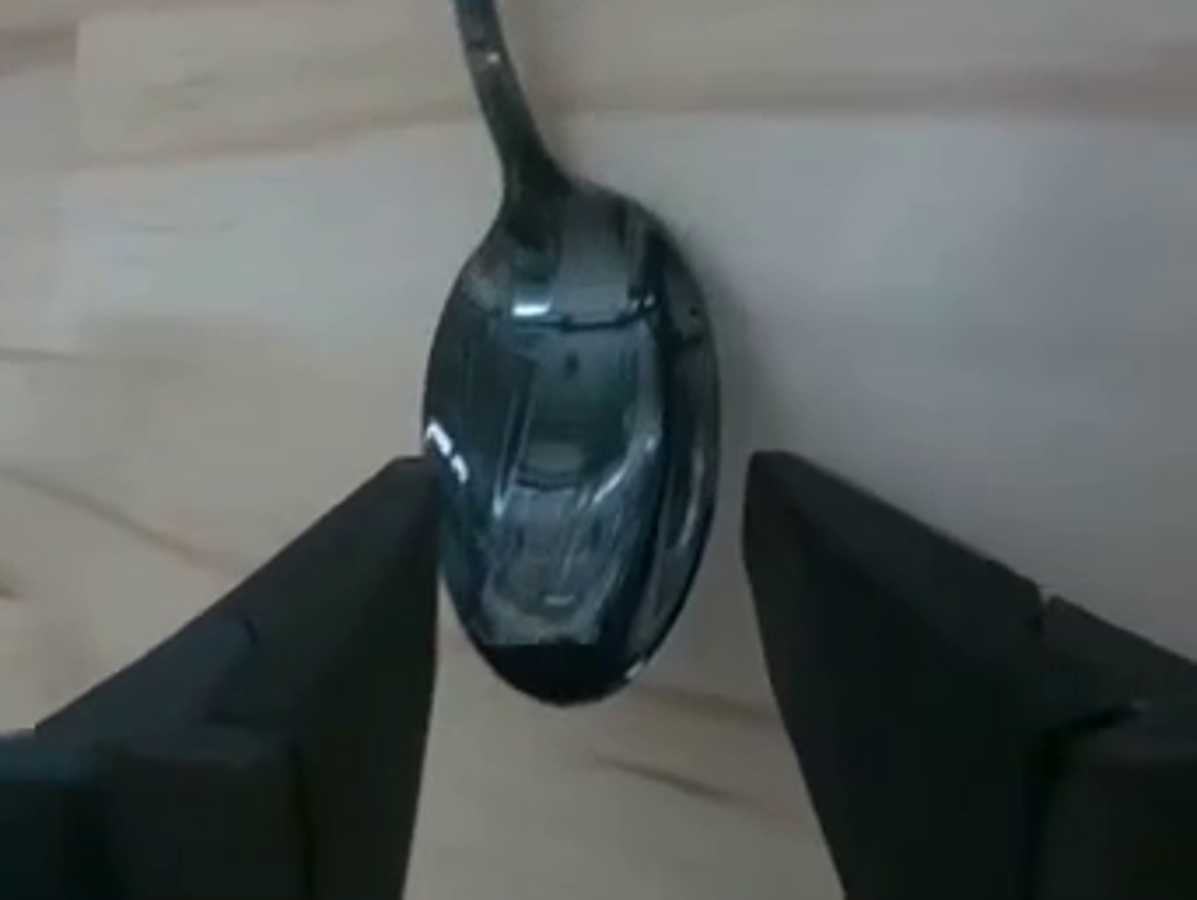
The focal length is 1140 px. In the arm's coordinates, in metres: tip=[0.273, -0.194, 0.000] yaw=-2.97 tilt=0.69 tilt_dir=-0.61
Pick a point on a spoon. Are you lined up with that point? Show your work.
Spoon: pixel (572, 358)
Going straight down, the gripper lands at: (597, 496)
Gap right in the image ≈ -0.002 m
Gap up in the image ≈ 0.013 m
Image right, in the arm's axes = (cos(yaw), sin(yaw)) = (cos(-2.97), sin(-2.97)) = (-0.985, -0.171)
Image up, in the arm's axes = (-sin(yaw), cos(yaw)) = (0.171, -0.985)
Move = gap right · image right + gap up · image up = -0.002 · (-0.985, -0.171) + 0.013 · (0.171, -0.985) = (0.004, -0.012) m
Goal = tip + move = (0.273, -0.194) + (0.004, -0.012) = (0.277, -0.206) m
Length of the move = √(0.004² + (-0.012)²) = 0.013 m
Lined up (within 0.02 m)? 0.013 < 0.02, so yes
